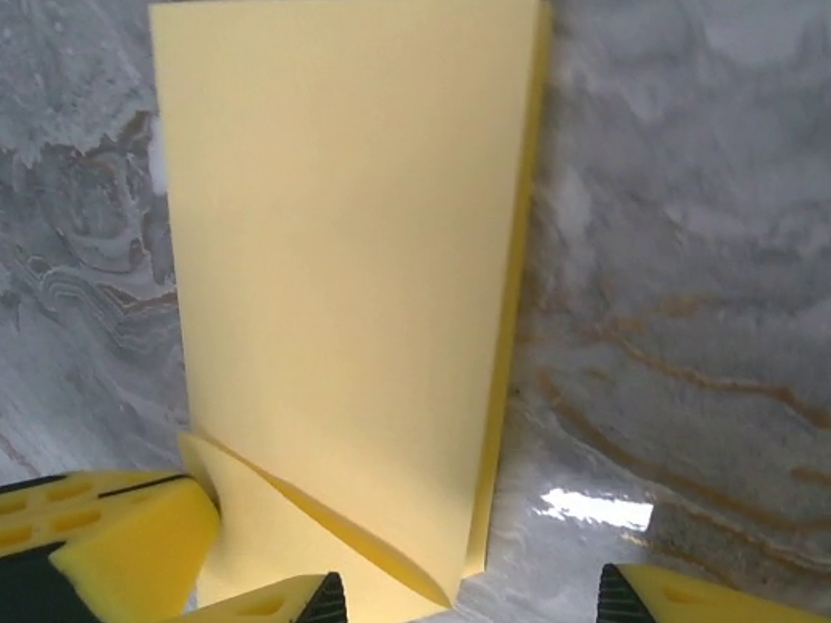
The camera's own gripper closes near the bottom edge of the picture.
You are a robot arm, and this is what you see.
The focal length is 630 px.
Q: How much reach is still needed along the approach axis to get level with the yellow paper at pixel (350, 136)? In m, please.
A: 0.045 m
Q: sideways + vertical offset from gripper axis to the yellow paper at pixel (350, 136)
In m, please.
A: 0.020 m left; 0.061 m up
